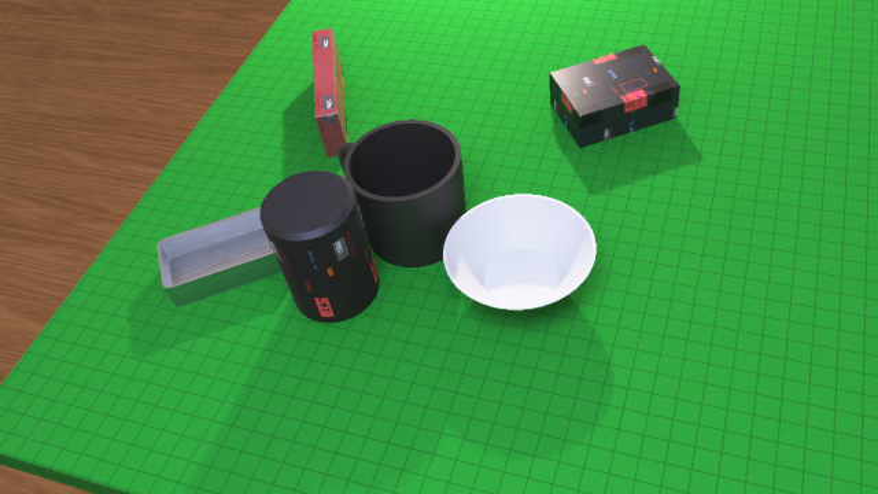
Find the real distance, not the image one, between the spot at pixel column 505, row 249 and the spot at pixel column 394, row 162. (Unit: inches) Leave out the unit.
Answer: 5.0
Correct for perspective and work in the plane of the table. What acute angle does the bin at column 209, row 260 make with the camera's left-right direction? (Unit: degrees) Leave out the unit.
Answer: 19
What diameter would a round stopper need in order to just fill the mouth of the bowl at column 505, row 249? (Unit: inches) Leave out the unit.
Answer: 4.6
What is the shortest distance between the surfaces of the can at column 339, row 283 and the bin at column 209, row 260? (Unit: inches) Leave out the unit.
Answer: 0.4
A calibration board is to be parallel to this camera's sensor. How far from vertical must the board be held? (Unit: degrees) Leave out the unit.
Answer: 48
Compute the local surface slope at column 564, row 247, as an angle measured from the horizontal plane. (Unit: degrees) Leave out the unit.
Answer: 50
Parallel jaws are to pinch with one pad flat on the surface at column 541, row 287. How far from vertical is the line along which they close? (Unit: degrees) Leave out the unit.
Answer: 0
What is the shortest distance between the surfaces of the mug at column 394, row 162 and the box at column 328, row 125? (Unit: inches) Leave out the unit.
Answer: 2.4
